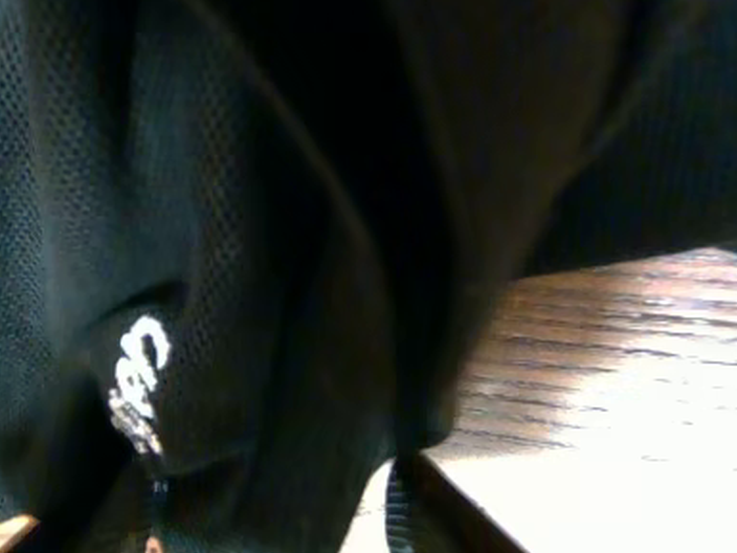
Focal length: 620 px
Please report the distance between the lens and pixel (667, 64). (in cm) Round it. 7 cm.
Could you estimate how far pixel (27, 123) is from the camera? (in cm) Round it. 6 cm.
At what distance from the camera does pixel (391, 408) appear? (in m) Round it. 0.08 m.
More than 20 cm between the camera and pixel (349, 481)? No.
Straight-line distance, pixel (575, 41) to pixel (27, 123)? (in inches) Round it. 2 in.
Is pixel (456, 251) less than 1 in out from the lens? No.
